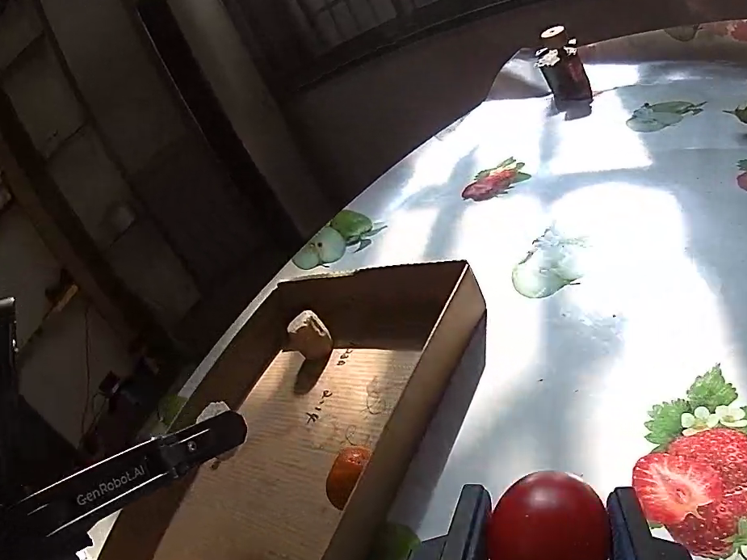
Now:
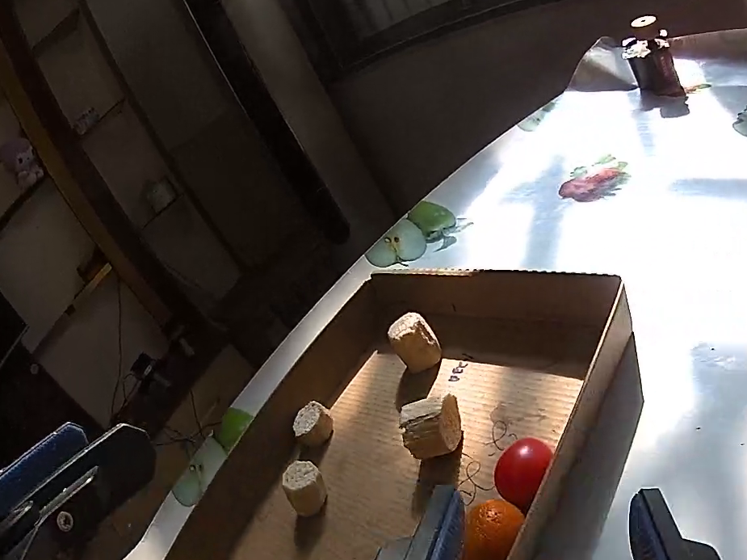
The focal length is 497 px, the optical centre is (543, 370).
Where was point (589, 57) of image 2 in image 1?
[507, 69]
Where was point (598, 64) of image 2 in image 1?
[514, 74]
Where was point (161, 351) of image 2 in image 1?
[128, 369]
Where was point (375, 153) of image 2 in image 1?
[329, 169]
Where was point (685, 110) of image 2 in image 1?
[587, 111]
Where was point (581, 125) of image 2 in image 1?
[491, 132]
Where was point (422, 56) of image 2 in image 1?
[370, 73]
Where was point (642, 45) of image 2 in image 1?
[552, 54]
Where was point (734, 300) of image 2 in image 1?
[590, 272]
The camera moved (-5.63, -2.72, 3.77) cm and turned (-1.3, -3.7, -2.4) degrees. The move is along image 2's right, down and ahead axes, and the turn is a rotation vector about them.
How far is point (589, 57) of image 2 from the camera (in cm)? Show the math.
Match in image 1: (507, 69)
Lens distortion: too large to triangulate
Depth by eye ≈ 57.7 cm
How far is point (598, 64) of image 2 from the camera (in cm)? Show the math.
Match in image 1: (514, 74)
Lens distortion: too large to triangulate
Depth by eye ≈ 57.5 cm
